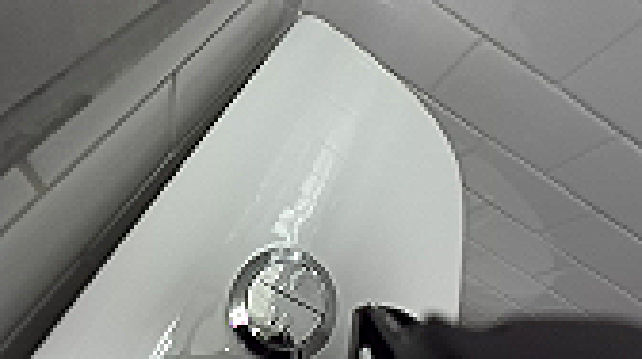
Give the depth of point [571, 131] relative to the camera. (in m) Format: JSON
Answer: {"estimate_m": 0.324}
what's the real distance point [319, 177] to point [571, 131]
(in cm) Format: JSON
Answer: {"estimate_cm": 26.1}
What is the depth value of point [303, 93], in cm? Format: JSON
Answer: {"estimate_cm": 26.0}
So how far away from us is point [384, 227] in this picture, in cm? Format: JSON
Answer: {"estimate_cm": 23.7}
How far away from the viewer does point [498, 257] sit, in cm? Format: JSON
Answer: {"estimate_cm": 50.2}
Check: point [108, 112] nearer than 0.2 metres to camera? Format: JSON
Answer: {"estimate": true}
